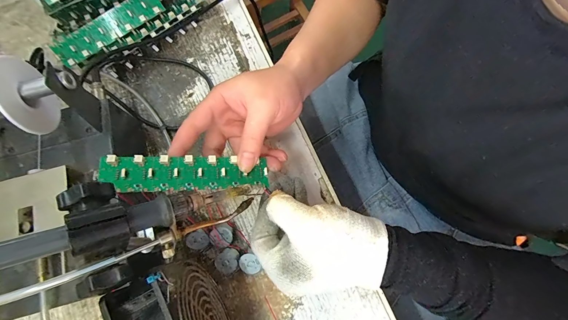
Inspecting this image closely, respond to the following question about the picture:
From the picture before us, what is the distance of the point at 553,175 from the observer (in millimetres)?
230

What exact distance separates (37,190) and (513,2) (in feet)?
1.33

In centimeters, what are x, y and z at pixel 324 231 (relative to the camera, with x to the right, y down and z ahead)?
(3.0, 5.3, 20.8)

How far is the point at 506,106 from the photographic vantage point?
0.24m

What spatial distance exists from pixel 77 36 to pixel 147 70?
8.1cm

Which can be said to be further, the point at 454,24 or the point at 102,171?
the point at 454,24

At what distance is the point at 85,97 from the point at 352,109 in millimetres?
350

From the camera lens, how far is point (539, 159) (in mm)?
235

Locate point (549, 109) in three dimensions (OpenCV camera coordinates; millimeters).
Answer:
(202, -39, 213)

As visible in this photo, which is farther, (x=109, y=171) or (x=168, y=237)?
(x=109, y=171)

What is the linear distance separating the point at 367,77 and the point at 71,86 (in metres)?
0.39

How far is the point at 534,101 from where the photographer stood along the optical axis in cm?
22.2

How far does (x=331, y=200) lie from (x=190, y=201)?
0.17 meters

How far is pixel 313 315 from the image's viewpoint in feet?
0.95

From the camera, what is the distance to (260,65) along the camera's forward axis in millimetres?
361

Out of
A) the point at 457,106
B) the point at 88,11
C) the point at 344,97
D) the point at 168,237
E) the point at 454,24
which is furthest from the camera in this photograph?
the point at 344,97

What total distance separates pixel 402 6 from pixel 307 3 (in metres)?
0.84

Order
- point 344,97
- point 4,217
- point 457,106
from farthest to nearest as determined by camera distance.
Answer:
point 344,97, point 457,106, point 4,217

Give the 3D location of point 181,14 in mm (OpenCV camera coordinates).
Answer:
(-128, -180, 347)

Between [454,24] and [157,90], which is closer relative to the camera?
[454,24]

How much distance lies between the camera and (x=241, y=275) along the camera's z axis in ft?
0.99

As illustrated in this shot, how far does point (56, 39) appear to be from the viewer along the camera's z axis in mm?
367

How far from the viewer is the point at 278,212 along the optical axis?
8.55 inches
